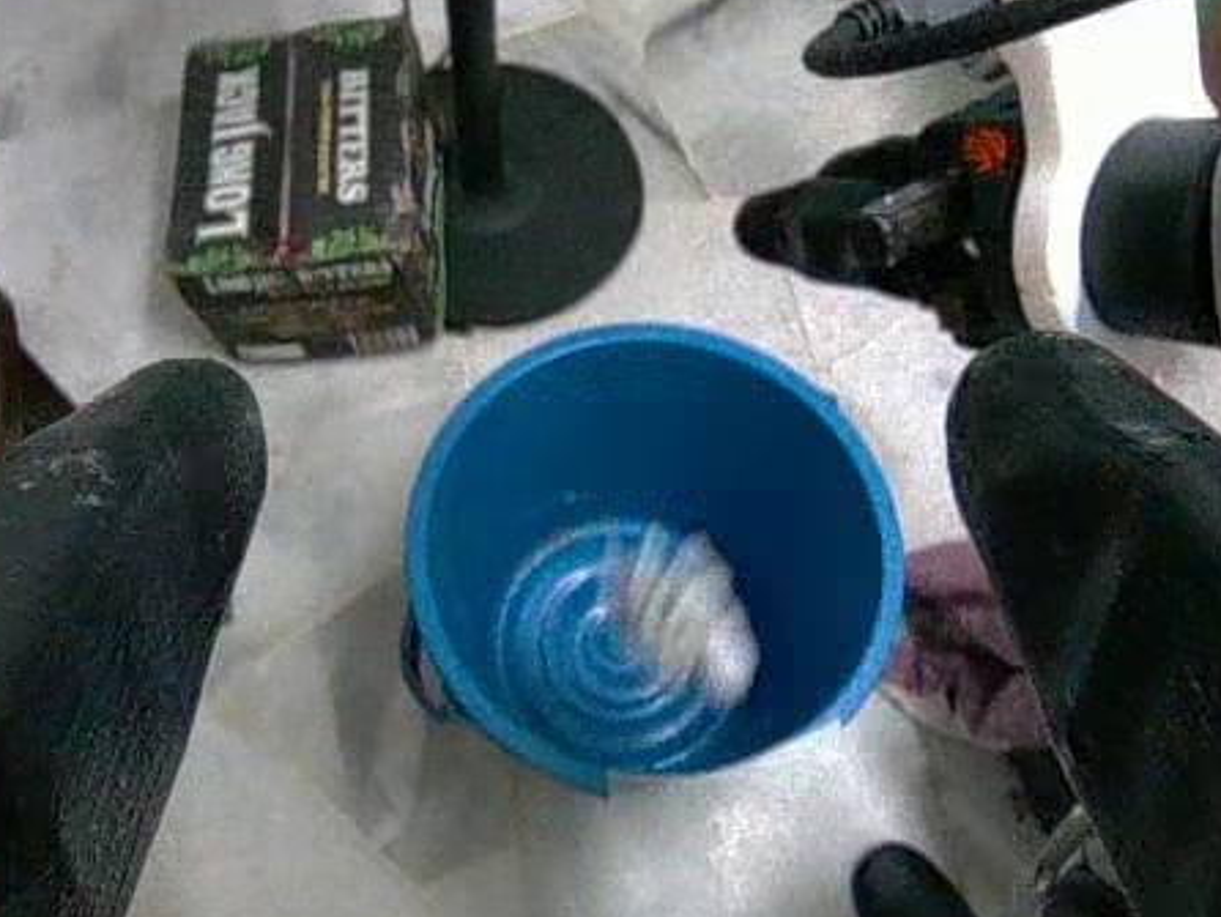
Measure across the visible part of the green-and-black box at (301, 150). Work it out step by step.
True size ≈ 25.4 cm
Edge pixels: (299, 33), (307, 353)
Size in pixels = √((307 − 299)² + (353 − 33)²) = 320 px
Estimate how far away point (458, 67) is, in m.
0.857
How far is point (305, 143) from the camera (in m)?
0.842
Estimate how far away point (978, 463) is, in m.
0.098
